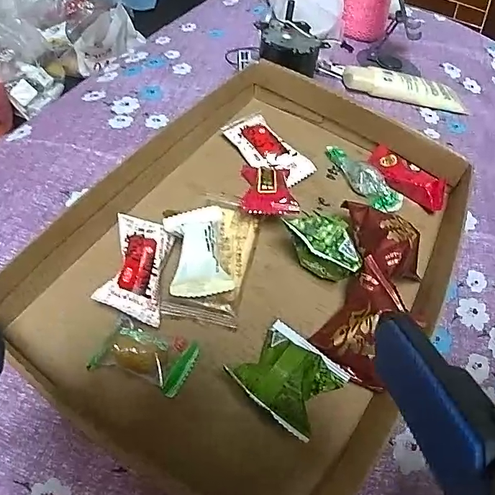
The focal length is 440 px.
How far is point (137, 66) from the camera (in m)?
0.426
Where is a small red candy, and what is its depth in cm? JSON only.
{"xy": [268, 192], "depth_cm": 25.9}
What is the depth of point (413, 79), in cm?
40.6
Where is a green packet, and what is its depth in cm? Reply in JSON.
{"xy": [282, 379], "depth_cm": 18.1}
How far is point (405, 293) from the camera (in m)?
0.249
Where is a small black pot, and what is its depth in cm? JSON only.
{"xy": [285, 48], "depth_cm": 37.0}
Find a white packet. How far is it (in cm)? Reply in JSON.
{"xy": [204, 252], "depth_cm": 23.3}
